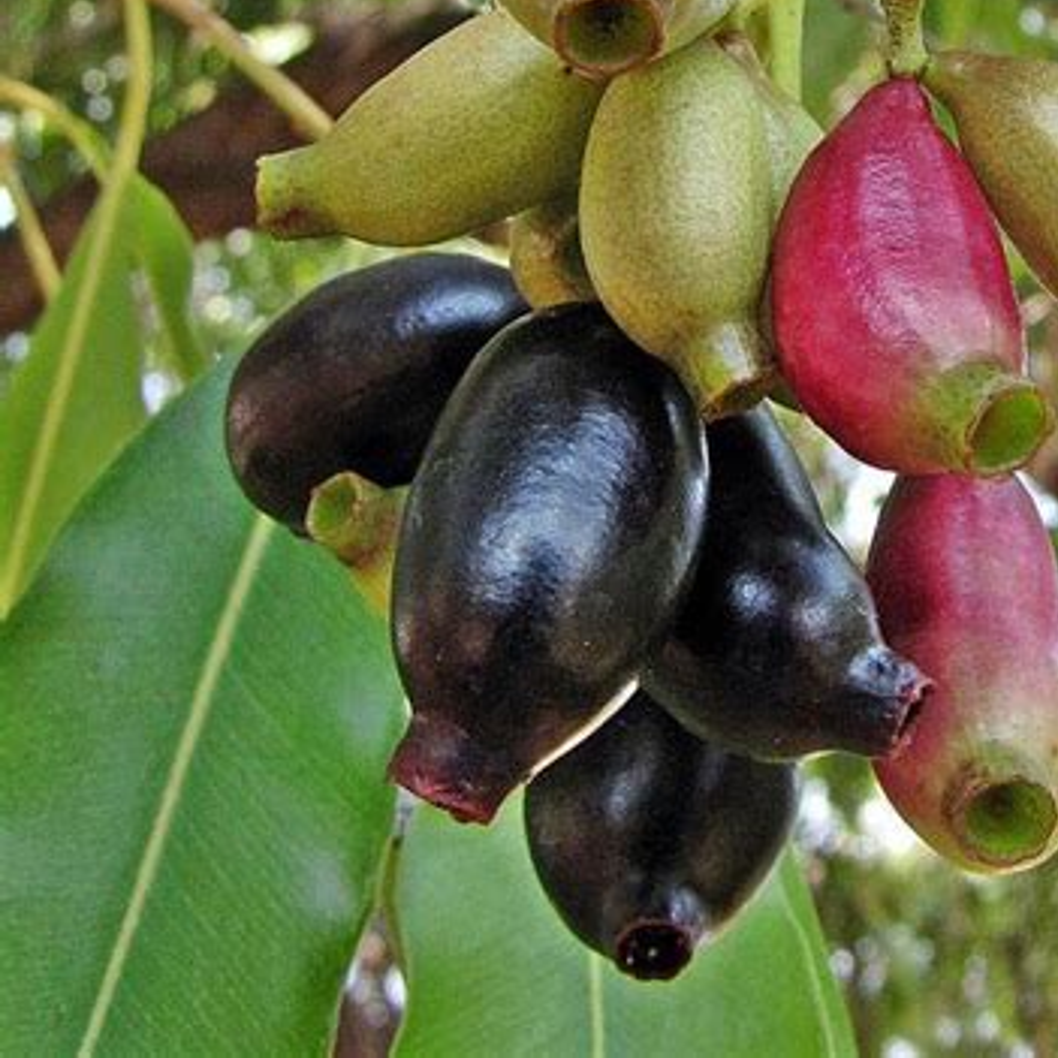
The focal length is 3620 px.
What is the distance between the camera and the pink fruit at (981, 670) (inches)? Close to 7.3 inches.
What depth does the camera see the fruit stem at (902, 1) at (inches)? I'd estimate 7.6 inches.
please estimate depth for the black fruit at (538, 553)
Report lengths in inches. 6.9 inches.
